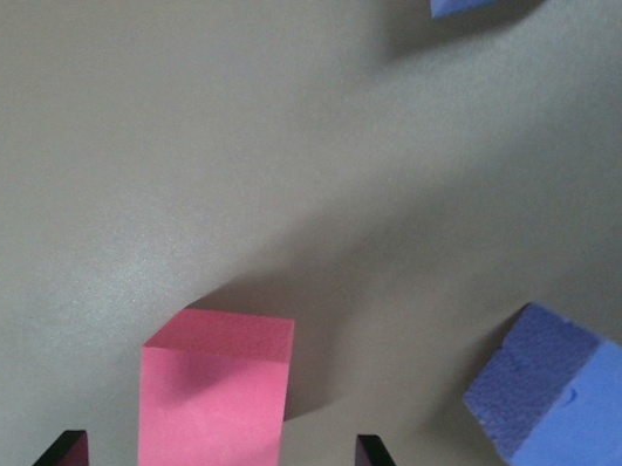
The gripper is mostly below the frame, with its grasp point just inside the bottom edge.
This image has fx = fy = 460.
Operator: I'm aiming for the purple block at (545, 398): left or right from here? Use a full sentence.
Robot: Compared with the jaws, the purple block at (545, 398) is off to the right.
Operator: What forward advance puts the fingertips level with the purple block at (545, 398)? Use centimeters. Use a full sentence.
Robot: Measured along the approach axis, the fingertips are short of the purple block at (545, 398) by 1.3 cm.
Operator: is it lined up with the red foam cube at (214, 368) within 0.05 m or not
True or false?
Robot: true
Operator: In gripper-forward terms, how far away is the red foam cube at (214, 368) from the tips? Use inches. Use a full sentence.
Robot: In the gripper's forward direction, the gap from the tips to the red foam cube at (214, 368) measures 0.8 in.
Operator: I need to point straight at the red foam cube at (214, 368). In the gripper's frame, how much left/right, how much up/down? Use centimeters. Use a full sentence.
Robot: To center the red foam cube at (214, 368) on the tool axis, the gripper moves 0.4 cm left and 2.8 cm up.
